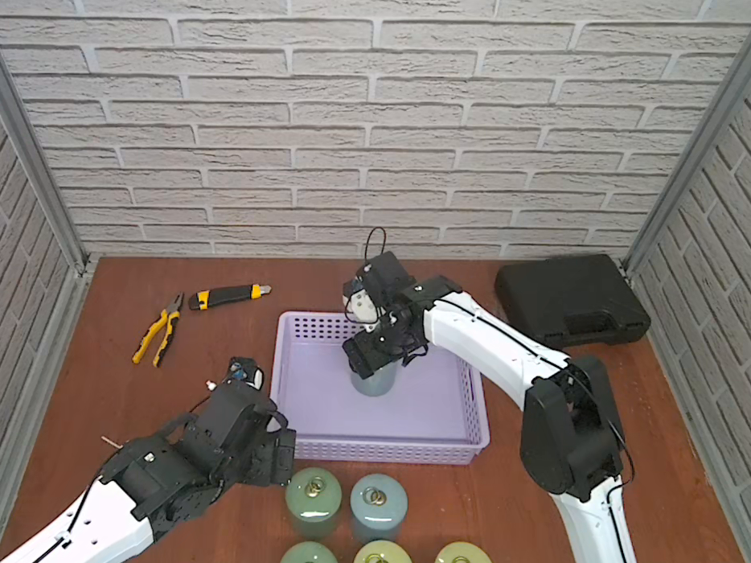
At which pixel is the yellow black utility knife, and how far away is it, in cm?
(198, 301), 113.8 cm
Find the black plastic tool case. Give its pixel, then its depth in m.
(584, 299), 1.100 m
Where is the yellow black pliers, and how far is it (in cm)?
(166, 319), 110.4 cm
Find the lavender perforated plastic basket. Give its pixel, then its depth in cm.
(438, 408), 100.6 cm
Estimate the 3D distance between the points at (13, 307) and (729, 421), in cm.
124.2
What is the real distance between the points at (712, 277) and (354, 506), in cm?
74.5
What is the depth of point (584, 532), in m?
0.619
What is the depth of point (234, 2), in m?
0.866
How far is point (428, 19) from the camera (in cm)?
88.2
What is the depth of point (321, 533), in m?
0.867
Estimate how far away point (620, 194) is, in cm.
114.0
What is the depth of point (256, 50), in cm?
92.1
